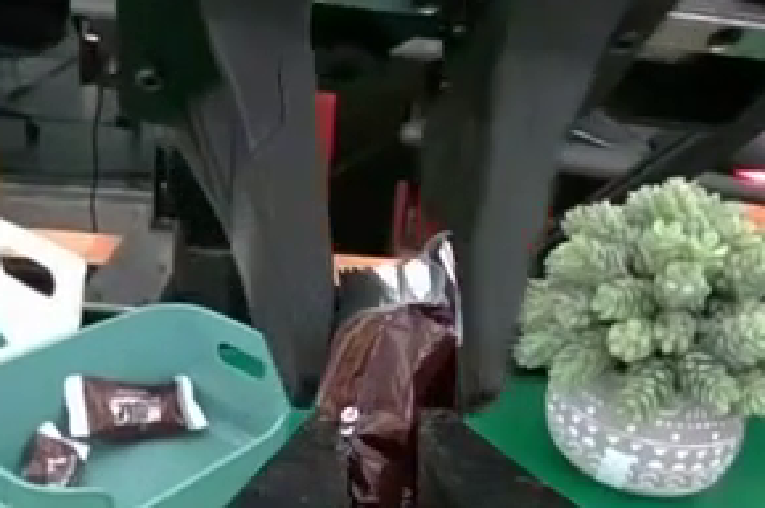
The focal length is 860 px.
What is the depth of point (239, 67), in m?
0.13
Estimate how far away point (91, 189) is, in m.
3.10
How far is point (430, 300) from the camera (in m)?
0.11
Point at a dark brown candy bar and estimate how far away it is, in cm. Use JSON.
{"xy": [120, 411], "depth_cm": 42.1}
